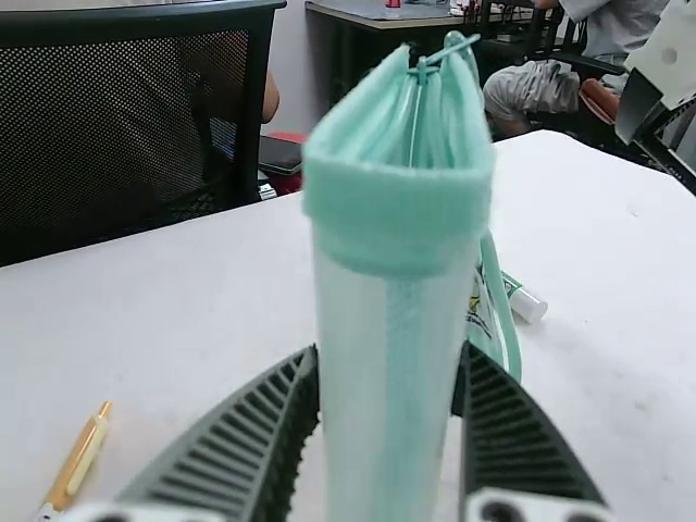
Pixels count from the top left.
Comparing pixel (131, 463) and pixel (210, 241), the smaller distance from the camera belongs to pixel (131, 463).
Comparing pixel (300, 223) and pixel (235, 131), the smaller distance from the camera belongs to pixel (300, 223).
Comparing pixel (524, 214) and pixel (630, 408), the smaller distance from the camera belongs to pixel (630, 408).
